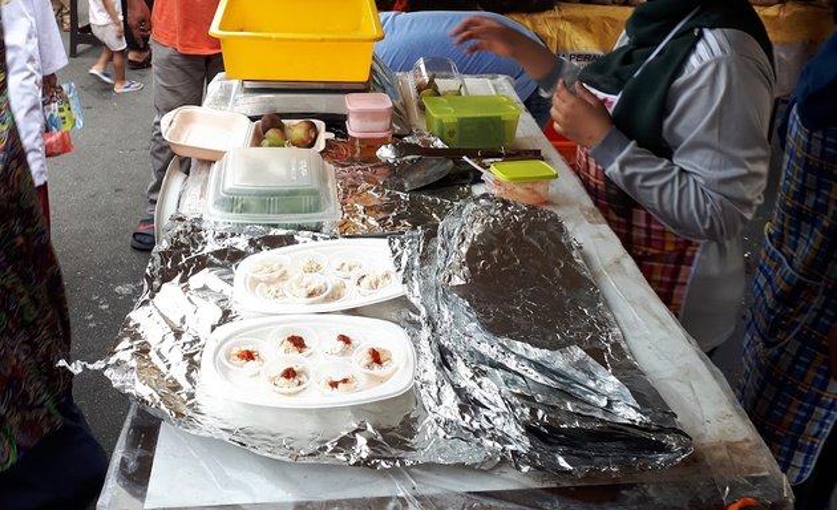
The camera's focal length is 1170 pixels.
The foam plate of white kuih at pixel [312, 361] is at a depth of 1.6 m.
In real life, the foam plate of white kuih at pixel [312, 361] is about 0.3 m long.
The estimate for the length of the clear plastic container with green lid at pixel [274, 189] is 0.2 m.
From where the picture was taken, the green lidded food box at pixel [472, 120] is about 2.2 m away.
